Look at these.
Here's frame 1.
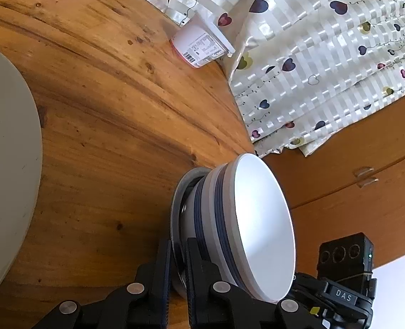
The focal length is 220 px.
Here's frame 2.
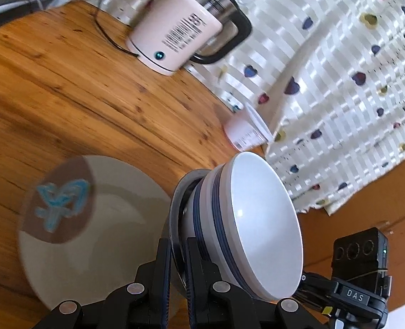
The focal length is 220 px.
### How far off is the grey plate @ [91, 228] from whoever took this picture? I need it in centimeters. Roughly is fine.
about 14 cm

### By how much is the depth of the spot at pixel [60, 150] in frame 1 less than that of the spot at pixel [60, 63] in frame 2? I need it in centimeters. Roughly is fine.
11 cm

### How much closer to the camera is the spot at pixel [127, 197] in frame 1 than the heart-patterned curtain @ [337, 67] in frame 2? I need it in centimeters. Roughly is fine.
42 cm

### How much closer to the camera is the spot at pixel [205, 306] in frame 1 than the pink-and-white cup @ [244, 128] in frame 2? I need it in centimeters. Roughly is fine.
45 cm

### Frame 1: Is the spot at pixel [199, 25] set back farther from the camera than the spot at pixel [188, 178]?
yes

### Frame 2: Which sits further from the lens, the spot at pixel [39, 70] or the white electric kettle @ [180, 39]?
the white electric kettle @ [180, 39]

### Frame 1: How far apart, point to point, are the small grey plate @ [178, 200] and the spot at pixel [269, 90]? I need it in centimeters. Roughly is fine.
about 89 cm

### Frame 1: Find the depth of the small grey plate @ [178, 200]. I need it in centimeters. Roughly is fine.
about 14 cm

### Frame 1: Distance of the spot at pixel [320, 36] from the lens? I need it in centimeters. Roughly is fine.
about 56 cm

